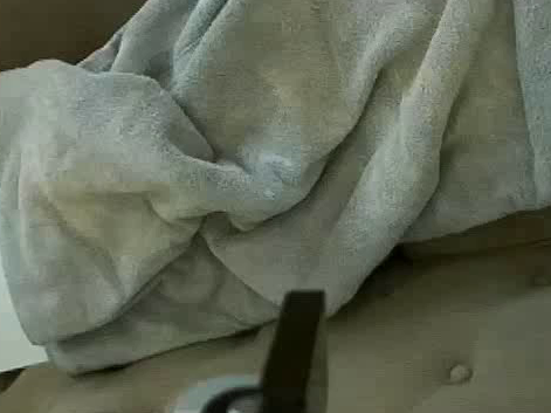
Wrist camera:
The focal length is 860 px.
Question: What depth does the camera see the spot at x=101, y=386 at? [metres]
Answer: 0.927 m

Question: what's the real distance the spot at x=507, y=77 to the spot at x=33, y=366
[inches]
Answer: 24.5 in

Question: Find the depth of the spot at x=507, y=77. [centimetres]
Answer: 72.2 cm

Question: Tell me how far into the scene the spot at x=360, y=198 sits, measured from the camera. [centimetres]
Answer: 78.8 cm

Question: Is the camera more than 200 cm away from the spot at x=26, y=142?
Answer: no

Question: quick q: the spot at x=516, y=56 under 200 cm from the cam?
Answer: yes

